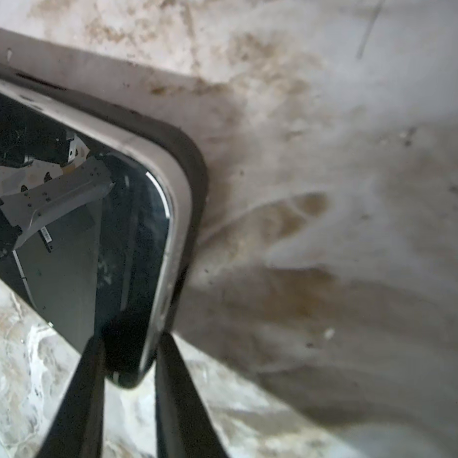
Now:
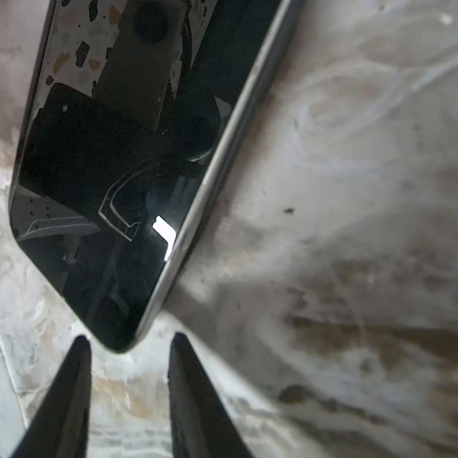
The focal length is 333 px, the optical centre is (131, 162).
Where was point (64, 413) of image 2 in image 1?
on the gripper
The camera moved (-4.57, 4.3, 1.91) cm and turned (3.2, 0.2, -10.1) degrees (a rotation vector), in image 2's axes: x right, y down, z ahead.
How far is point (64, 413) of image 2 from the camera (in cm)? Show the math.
Match in image 1: it moves with the camera, so can't triangulate
Estimated depth ≈ 6.6 cm
